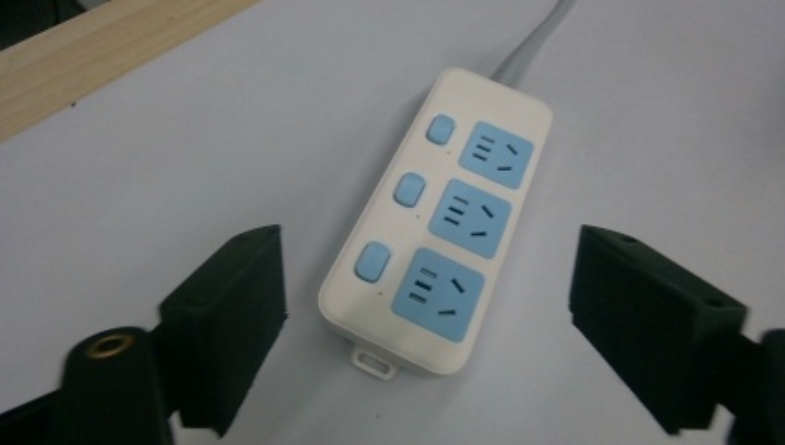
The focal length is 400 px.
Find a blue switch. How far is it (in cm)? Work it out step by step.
Pixel: (374, 256)
Endpoints: (363, 279), (381, 245)
Size in the image = √((381 − 363)² + (279 − 245)²) = 38 px
Actual size ≈ 1.8 cm
Distance = focal length × actual size ÷ size in the image = 400 × 1.8 ÷ 38 = 18.9 cm
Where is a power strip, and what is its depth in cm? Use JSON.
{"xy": [408, 288], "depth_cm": 18.0}
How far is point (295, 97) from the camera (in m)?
0.256
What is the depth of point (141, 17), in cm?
29.7
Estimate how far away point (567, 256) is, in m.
0.226
